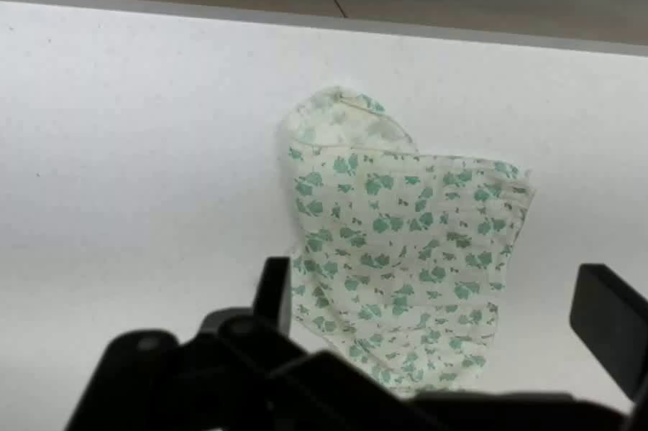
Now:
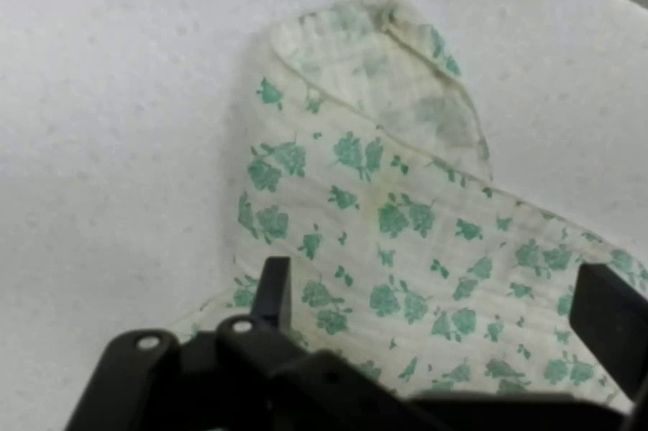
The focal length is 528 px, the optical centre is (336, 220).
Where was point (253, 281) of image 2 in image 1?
[314, 234]
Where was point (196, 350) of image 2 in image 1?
on the gripper
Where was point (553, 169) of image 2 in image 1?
[449, 133]
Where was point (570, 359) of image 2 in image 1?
[490, 220]
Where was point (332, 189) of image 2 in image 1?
[338, 185]
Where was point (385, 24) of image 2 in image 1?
[339, 99]
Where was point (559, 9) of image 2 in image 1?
[425, 59]
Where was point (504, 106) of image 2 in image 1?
[413, 113]
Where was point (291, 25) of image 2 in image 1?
[294, 114]
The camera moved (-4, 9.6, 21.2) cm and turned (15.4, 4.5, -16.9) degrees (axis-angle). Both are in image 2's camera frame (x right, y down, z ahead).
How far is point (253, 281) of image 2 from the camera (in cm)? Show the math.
In image 1: (314, 234)
Lens distortion: small
With the camera's turn undone = (314, 234) rotated by (-15.4, -4.5, 16.9) degrees = (246, 365)
Disparity in y = 365 - 281 = 84 px
Pixels from centre = 365 - 220 = 145 px
Depth = (focal length * move down - pixels from centre * move ahead) / disparity = (528 * 9.6 - 145 * 21.2) / 84 = (5068.8 - 3074) / 84 = 1994.8 / 84 = 23.7 cm
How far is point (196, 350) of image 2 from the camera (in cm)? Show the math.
In image 1: it moves with the camera, so can't triangulate
Depth by eye: about 11.4 cm
